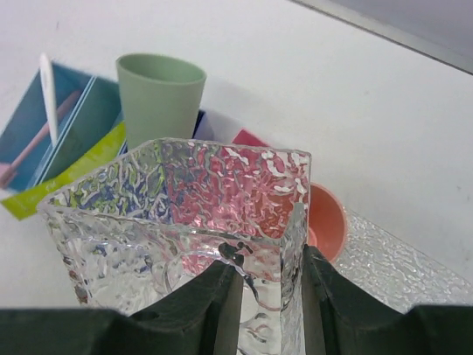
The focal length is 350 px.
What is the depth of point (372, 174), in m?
0.458
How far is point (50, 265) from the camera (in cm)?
44.1
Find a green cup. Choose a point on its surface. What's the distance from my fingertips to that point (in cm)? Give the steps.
Where the fingertips would meet: at (271, 252), depth ≈ 14.9 cm
Green cup: at (160, 87), depth ≈ 31.5 cm
Ahead = object depth - fingertip depth = 31.5 - 14.9 = 16.6 cm
Right of the fingertips ≈ -10.5 cm
Down from the fingertips ≈ -13.1 cm
Distance = √(ahead² + right² + down²) = √(16.6² + (-10.5)² + (-13.1)²) = 23.6 cm
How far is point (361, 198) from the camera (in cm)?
45.2
